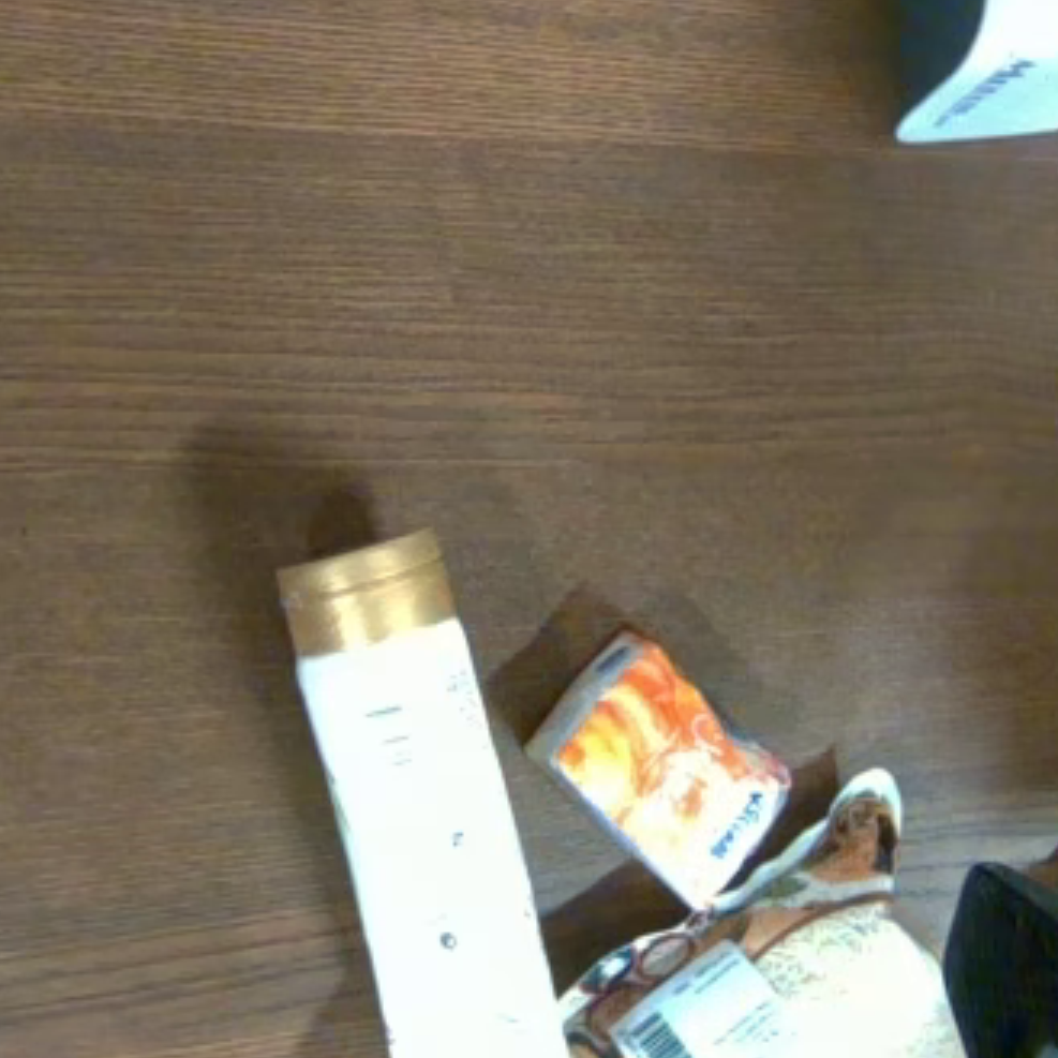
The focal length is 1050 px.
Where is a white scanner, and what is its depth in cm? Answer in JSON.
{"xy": [1049, 49], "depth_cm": 31.6}
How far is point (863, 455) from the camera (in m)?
0.370
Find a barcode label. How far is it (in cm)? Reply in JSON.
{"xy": [760, 1011], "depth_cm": 32.1}
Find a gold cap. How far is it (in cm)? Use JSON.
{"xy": [368, 593], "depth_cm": 28.2}
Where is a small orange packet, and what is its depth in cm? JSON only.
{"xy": [664, 763], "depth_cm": 32.4}
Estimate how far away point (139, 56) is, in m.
0.311
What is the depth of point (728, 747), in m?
0.331
